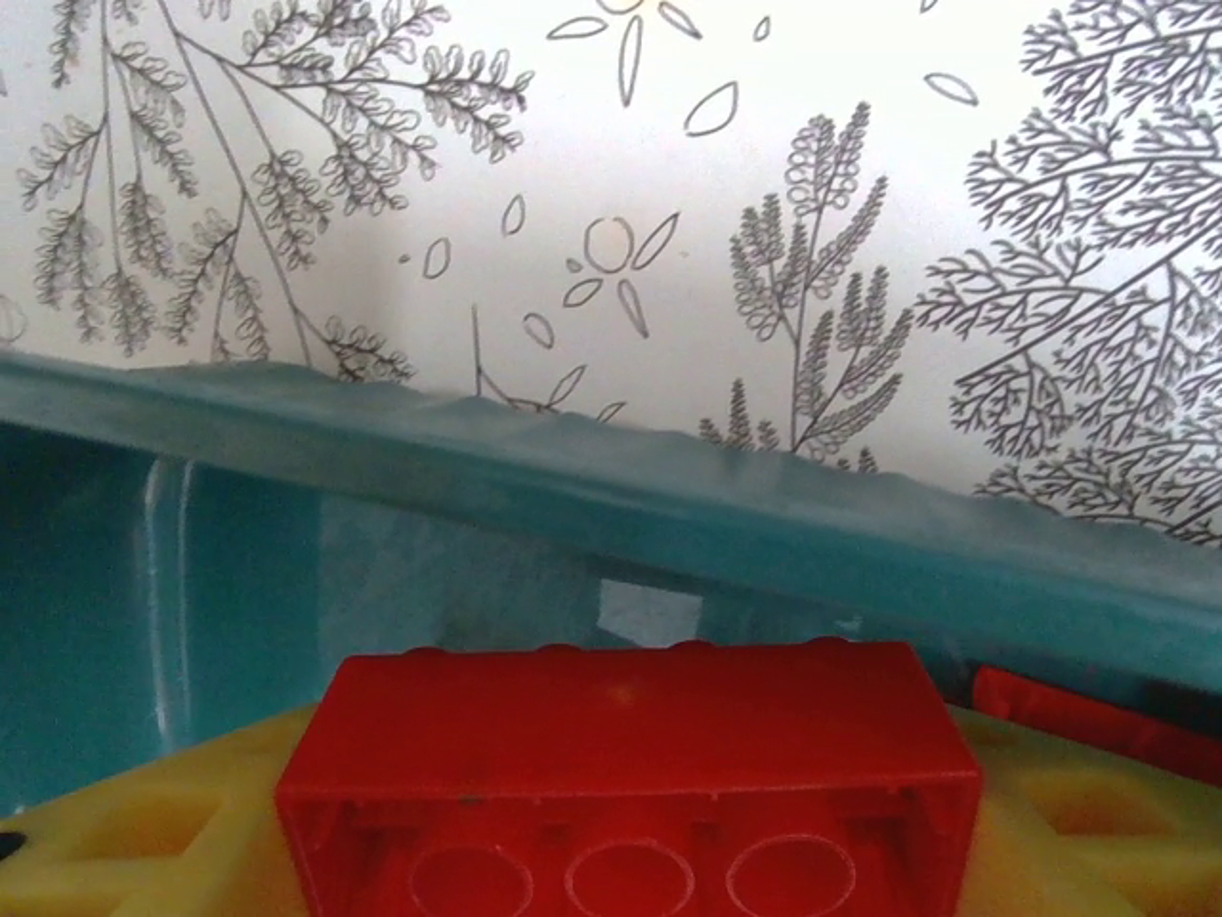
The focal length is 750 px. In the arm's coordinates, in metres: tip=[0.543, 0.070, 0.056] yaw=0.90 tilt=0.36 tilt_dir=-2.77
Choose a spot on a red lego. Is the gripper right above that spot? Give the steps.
Red lego: at (694, 778)
Spot straight below the gripper: (626, 742)
Offset right in the image ≈ 0.013 m
Offset up in the image ≈ 0.014 m, after correcting for the viewing angle (in raw pixels, the point is below the landing spot)
Image right, in the arm's axes = (cos(yaw), sin(yaw)) = (cos(0.90), sin(0.90)) = (0.622, 0.783)
Image up, in the arm's axes = (-sin(yaw), cos(yaw)) = (-0.783, 0.622)
Move = offset right · image right + offset up · image up = 0.013 · (0.622, 0.783) + 0.014 · (-0.783, 0.622) = (-0.003, 0.019) m
Goal = tip + move = (0.543, 0.070) + (-0.003, 0.019) = (0.540, 0.089) m
Length of the move = √((-0.003)² + 0.019²) = 0.019 m
Lined up (within 0.02 m)? 0.019 < 0.02, so yes
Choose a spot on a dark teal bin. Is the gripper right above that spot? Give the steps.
Dark teal bin: at (222, 530)
Spot straight below the gripper: (626, 742)
Offset right in the image ≈ -0.087 m
Offset up in the image ≈ 0.010 m
Image right, in the arm's axes = (cos(yaw), sin(yaw)) = (cos(0.90), sin(0.90)) = (0.622, 0.783)
Image up, in the arm's axes = (-sin(yaw), cos(yaw)) = (-0.783, 0.622)
Move = offset right · image right + offset up · image up = -0.087 · (0.622, 0.783) + 0.010 · (-0.783, 0.622) = (-0.062, -0.062) m
Goal = tip + move = (0.543, 0.070) + (-0.062, -0.062) = (0.481, 0.008) m
Length of the move = √((-0.062)² + (-0.062)²) = 0.088 m
Lined up (within 0.02 m)? 0.088 ≥ 0.02, so no
